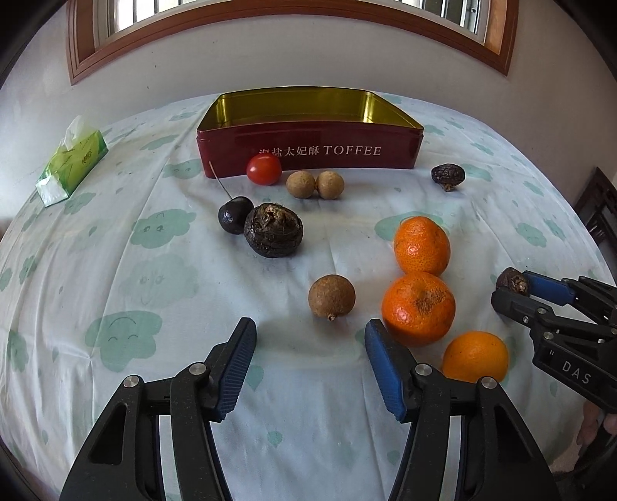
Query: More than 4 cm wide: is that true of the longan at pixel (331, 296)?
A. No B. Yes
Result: A.
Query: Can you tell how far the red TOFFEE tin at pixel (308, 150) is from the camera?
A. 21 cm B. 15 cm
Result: A.
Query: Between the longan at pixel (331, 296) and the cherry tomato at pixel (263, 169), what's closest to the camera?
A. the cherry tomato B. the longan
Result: B.
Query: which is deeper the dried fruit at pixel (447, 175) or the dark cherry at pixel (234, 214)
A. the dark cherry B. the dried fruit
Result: B.
